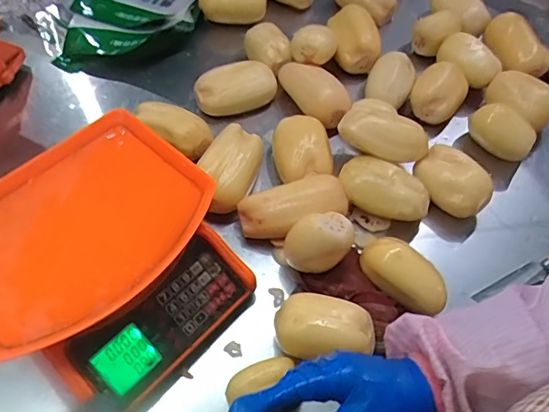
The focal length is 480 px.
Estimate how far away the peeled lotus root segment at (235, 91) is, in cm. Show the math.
Opposite edges: (195, 99), (276, 79)
True size ≈ 13.8 cm
Size in pixels = √((276 - 195)² + (99 - 79)²) = 83 px
Distance = focal length · true size / size in pixels = 480 · 13.8 / 83 = 79.8 cm
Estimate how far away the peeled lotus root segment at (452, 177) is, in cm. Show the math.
Opposite edges: (425, 155), (481, 209)
True size ≈ 11.6 cm
Size in pixels = √((481 - 425)² + (209 - 155)²) = 78 px
Distance = focal length · true size / size in pixels = 480 · 11.6 / 78 = 71.4 cm
